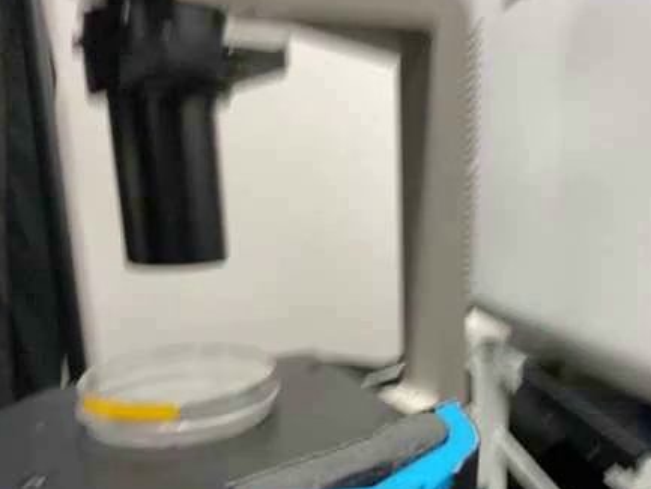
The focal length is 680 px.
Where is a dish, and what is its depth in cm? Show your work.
Pixel: (200, 402)
Endpoints: (77, 396), (275, 396)
Apparent size = 275 - 77 = 198 px
Physical size ≈ 9.0 cm
Depth = focal length * physical size / apparent size = 680 * 9.0 / 198 = 30.9 cm
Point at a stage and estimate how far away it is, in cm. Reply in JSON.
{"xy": [72, 485], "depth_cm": 26.3}
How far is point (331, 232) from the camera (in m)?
1.11
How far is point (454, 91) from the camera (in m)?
0.33
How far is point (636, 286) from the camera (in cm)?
37.4
